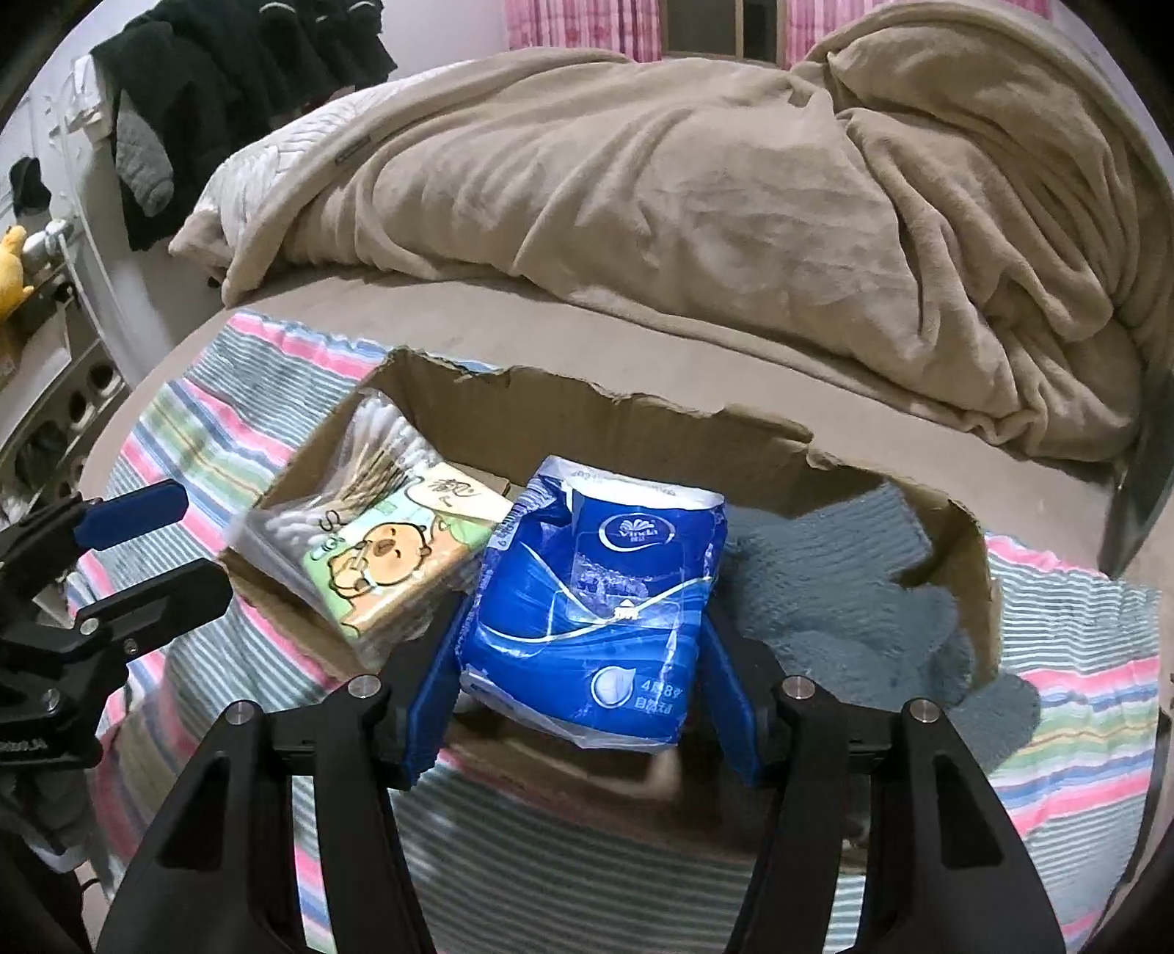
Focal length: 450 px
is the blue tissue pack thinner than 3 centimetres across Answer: no
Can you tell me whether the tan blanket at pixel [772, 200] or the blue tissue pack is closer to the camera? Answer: the blue tissue pack
